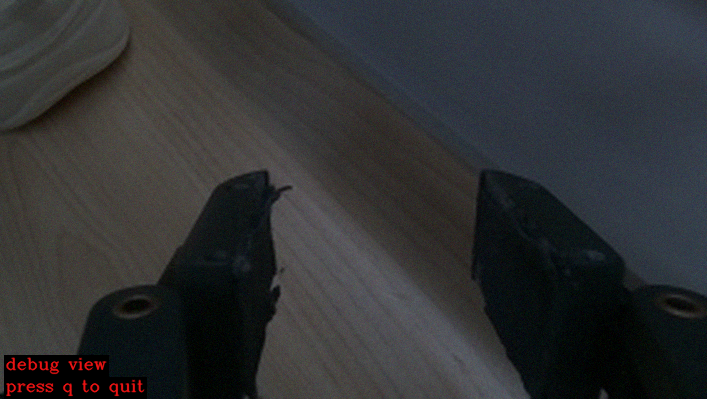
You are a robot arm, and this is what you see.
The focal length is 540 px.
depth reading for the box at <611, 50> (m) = 0.199
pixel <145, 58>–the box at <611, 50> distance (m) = 0.196
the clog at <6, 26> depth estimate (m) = 0.197
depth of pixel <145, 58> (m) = 0.243
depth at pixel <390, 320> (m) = 0.172
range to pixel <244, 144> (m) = 0.213
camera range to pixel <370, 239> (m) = 0.187
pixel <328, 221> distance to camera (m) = 0.192
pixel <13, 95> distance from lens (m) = 0.218
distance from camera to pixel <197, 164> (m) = 0.211
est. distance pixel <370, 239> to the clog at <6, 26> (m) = 0.160
